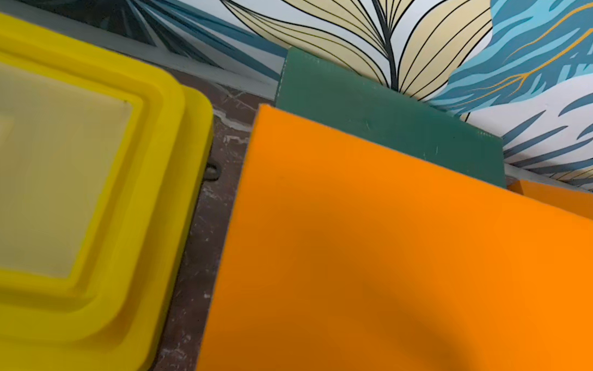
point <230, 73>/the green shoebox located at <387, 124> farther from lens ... point <230, 73>
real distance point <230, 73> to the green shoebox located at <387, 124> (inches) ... 9
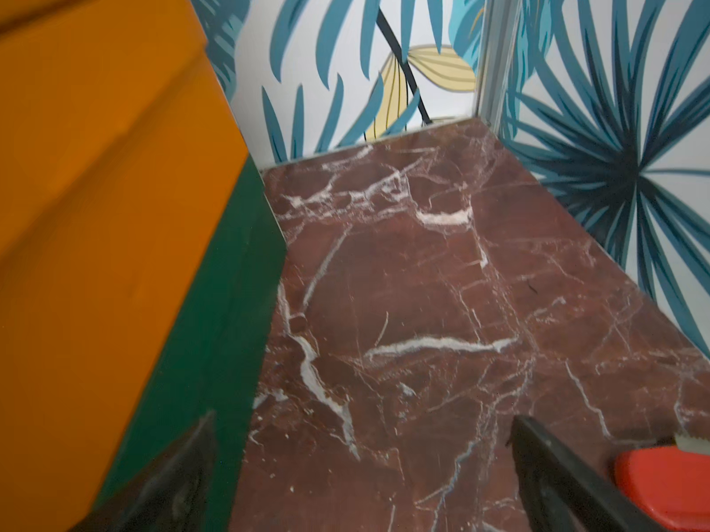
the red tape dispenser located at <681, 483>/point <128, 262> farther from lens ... red tape dispenser located at <681, 483>
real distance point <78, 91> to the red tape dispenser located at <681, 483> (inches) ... 14
